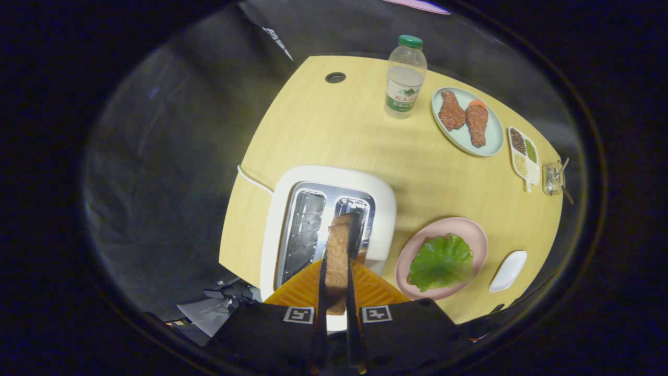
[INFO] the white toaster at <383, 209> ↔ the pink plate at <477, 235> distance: 0.27 m
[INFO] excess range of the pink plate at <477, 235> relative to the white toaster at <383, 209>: 0.10 m
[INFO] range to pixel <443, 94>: 0.28 m
